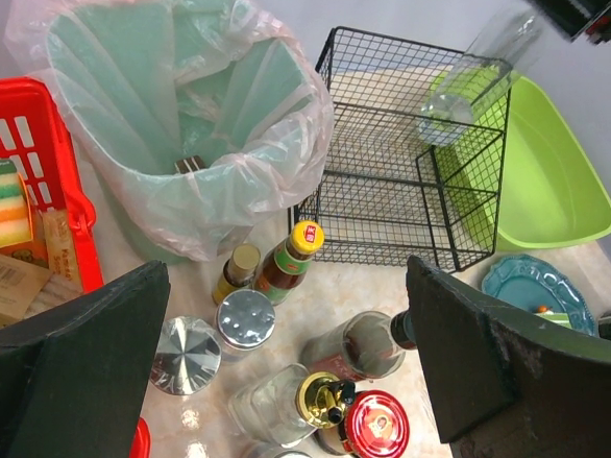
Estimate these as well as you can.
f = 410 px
### From the camera's view, which side of the silver-lidded jar located at (246, 314) should you push, right or left, to slide it away from the red-lidded jar located at (373, 434)?
Right

### If the silver-lidded jar located at (246, 314) were pushed straight toward the red-lidded jar located at (373, 434), which way would it move from the camera's view, right or left?
Right

